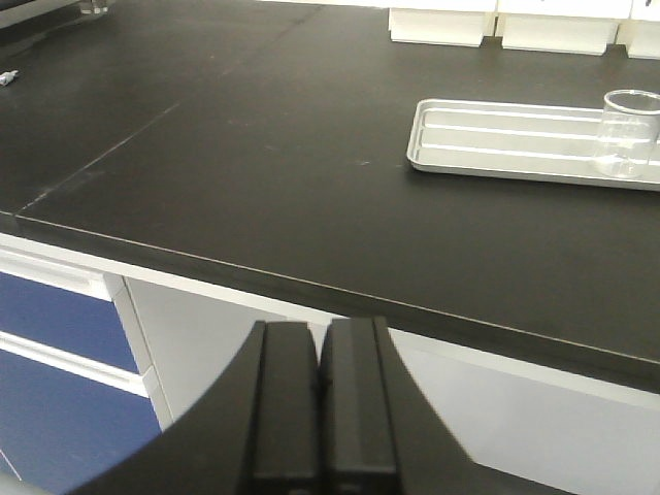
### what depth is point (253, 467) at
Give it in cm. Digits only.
7

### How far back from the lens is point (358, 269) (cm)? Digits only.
35

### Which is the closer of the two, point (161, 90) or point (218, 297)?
point (218, 297)

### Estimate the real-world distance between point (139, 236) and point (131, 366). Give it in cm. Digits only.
25

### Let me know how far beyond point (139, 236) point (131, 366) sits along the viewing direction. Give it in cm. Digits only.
18

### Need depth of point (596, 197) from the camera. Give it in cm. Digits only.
41

